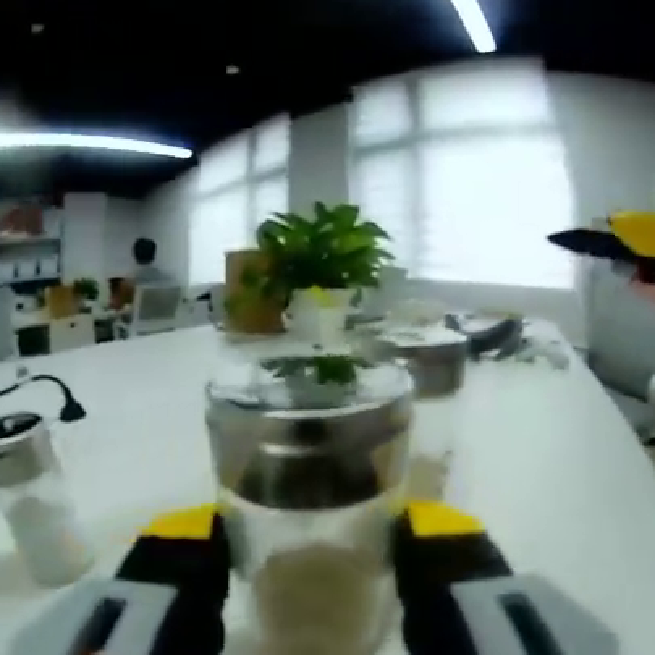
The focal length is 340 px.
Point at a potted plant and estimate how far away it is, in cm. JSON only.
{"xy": [324, 256], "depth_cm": 82.2}
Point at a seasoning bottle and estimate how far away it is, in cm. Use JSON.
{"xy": [47, 502], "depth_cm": 11.5}
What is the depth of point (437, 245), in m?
2.155
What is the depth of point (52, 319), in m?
2.040
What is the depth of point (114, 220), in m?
4.247
